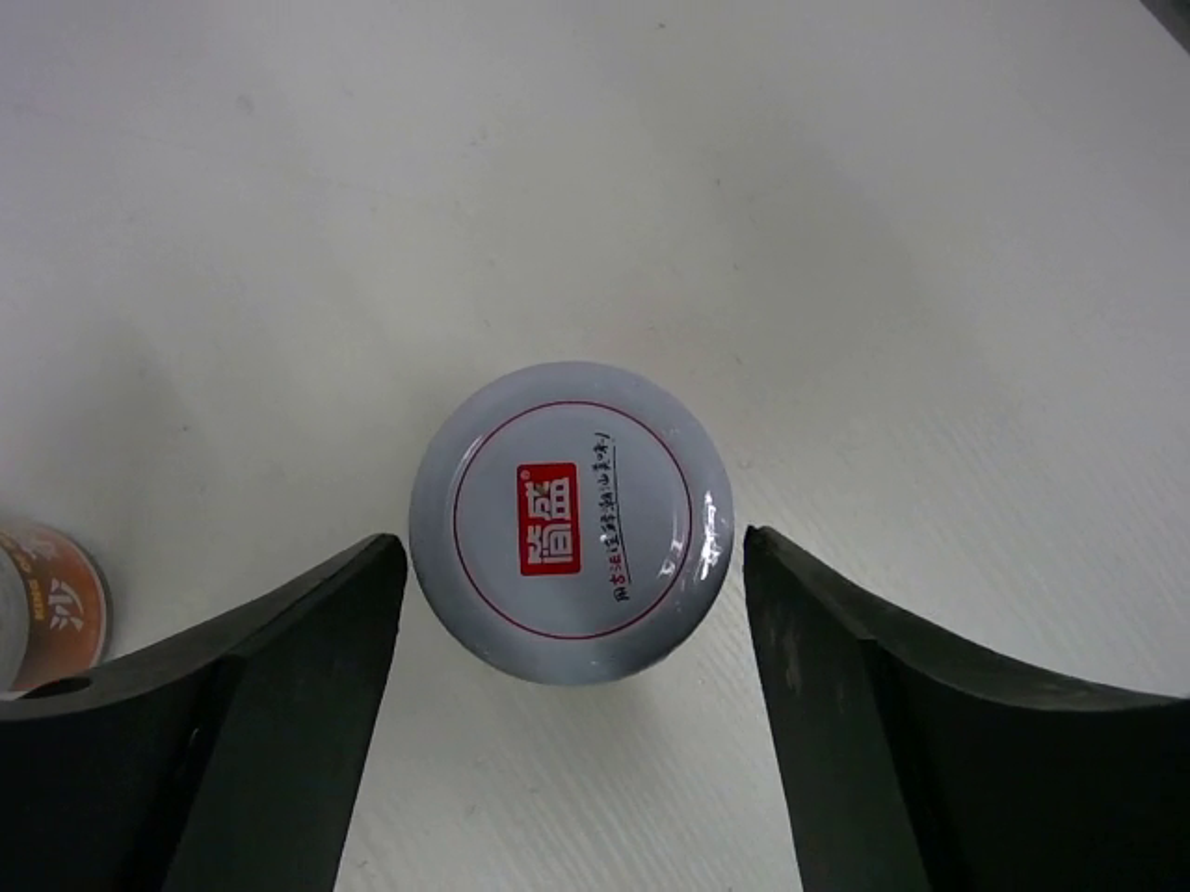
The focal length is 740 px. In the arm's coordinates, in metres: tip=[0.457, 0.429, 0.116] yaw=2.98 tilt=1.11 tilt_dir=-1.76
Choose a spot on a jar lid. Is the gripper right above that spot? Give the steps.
Jar lid: at (571, 521)
Spot straight below the gripper: (572, 546)
Gap right in the image: about 0.000 m
Gap up in the image: about 0.002 m
Image right, in the arm's axes = (cos(yaw), sin(yaw)) = (cos(2.98), sin(2.98)) = (-0.987, 0.161)
Image up, in the arm's axes = (-sin(yaw), cos(yaw)) = (-0.161, -0.987)
Move = gap right * image right + gap up * image up = 0.000 * (-0.987, 0.161) + 0.002 * (-0.161, -0.987) = (0.000, -0.002) m
New position = tip + move = (0.457, 0.429) + (0.000, -0.002) = (0.457, 0.427) m
Length of the move = sqrt(0.000^2 + (-0.002)^2) = 0.002 m
Lined up (within 0.02 m)? 0.002 < 0.02, so yes
